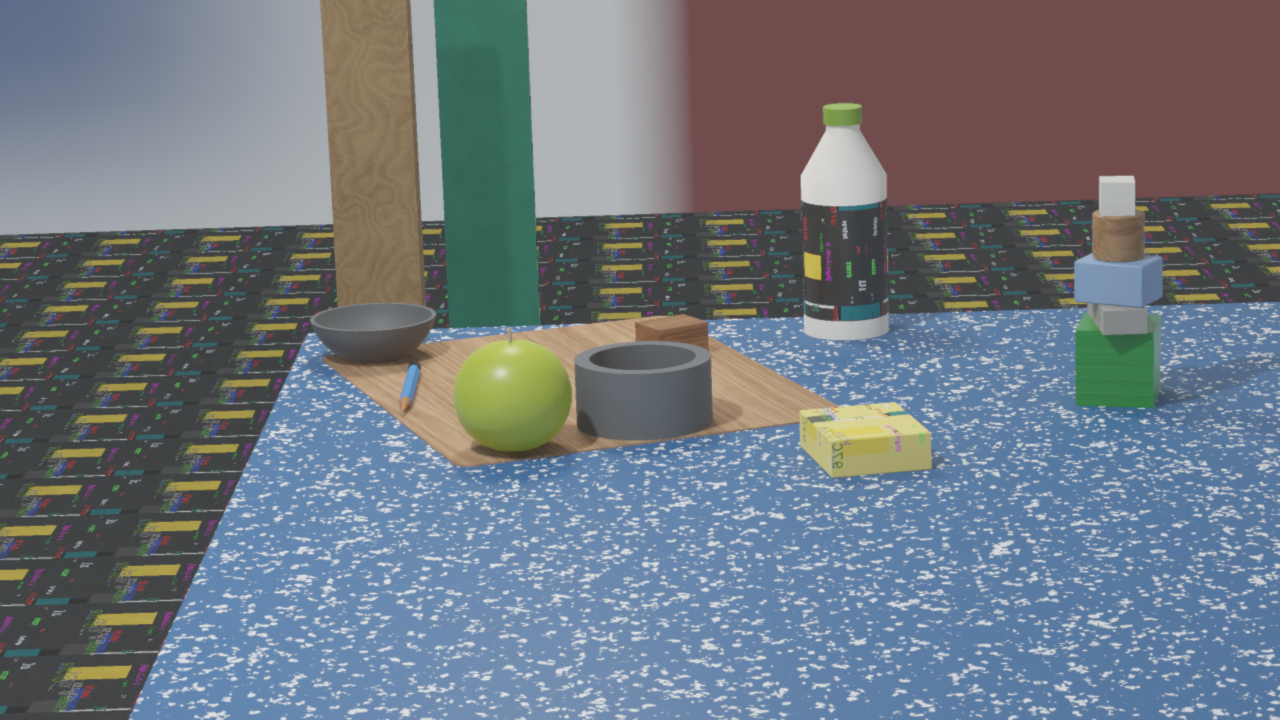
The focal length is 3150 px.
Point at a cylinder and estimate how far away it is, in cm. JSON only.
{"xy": [1119, 237], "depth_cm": 222.8}
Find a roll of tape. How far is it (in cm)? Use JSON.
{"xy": [643, 390], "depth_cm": 218.9}
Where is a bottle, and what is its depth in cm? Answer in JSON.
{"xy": [844, 233], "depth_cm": 245.3}
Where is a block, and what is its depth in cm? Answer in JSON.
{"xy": [1117, 195], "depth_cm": 222.8}
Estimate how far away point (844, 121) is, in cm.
245.1
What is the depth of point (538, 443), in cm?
216.5
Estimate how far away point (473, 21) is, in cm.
524.5
